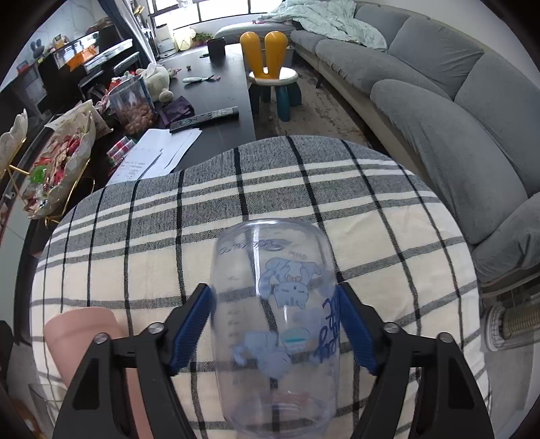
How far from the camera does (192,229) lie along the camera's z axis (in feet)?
0.562

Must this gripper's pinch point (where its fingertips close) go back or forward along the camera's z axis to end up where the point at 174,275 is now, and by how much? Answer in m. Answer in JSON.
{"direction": "forward", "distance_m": 0.025}

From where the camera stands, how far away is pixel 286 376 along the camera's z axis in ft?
0.232

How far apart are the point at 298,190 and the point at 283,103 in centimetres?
98.3

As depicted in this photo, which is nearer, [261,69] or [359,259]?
[359,259]

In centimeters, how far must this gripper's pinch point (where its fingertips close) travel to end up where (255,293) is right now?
4.3

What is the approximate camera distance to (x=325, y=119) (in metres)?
1.027

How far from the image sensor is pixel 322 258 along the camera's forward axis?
10.3 centimetres

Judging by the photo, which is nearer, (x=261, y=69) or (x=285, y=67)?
(x=261, y=69)

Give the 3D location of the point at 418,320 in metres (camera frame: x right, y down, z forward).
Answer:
(0.120, 0.073, 0.130)

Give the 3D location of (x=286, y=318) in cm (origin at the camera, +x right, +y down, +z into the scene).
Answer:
(0.6, 3.6, 8.2)

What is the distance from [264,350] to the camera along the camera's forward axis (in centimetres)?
7.6

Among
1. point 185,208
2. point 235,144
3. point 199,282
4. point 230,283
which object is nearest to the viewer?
point 230,283

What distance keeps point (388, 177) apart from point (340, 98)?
124.0cm

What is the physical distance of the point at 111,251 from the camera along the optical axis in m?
0.164

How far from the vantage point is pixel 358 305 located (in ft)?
0.293

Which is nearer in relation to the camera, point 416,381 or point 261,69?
point 416,381

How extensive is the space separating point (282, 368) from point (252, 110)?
121.4cm

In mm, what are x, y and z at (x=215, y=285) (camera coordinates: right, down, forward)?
(-30, 28, 103)

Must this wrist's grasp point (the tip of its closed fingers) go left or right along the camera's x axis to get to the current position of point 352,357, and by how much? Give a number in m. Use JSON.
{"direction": "right", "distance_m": 0.057}

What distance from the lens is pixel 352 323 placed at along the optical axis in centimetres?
8.5

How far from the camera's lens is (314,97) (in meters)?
1.154

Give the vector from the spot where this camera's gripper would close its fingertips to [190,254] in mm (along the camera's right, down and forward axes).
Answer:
(-69, -18, 32)

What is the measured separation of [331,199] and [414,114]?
0.596 m

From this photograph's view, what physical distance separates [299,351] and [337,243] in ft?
0.341

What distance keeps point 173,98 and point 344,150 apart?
22.08 inches

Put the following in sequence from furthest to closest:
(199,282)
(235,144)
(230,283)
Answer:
(235,144), (199,282), (230,283)
